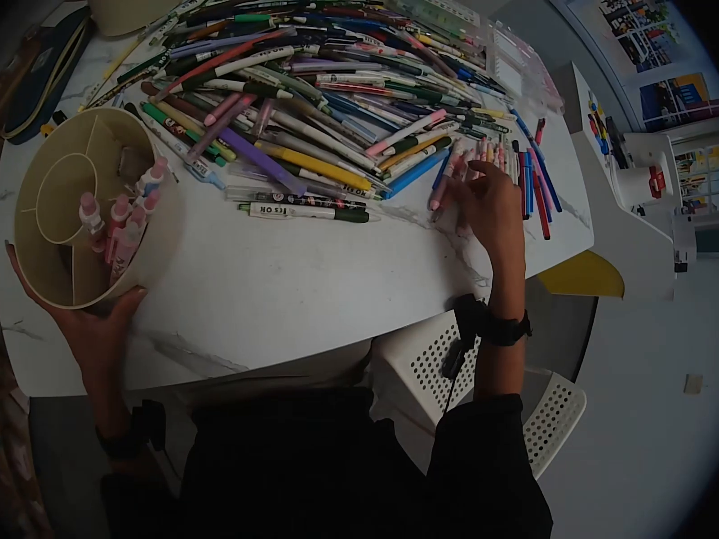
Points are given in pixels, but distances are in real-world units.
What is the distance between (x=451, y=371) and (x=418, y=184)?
559 millimetres

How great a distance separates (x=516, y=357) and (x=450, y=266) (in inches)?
5.61

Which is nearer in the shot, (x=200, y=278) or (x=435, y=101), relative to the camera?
(x=200, y=278)

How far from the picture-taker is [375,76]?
0.270 meters

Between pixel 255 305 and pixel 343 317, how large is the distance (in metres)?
0.090

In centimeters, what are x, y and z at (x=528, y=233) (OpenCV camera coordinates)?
(28.6, -5.9, 40.0)

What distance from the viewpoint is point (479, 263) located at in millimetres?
354

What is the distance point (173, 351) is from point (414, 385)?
58.5 cm

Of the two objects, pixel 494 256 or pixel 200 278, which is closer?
pixel 200 278

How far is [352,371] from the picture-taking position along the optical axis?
42.8 cm

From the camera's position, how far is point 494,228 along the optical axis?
0.848 ft

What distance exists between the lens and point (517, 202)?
0.263 meters

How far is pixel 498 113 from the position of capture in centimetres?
37.7

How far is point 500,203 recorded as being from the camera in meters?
0.257

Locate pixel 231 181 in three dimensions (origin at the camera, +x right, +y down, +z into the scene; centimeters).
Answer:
(-12.3, -8.6, 23.7)

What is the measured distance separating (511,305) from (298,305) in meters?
0.228

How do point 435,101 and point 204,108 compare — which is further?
point 435,101

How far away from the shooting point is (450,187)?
31.8 centimetres

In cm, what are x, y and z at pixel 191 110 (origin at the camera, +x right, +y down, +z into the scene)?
(-16.9, -16.4, 21.0)

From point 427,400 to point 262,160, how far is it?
2.282 feet

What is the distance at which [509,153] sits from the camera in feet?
1.239
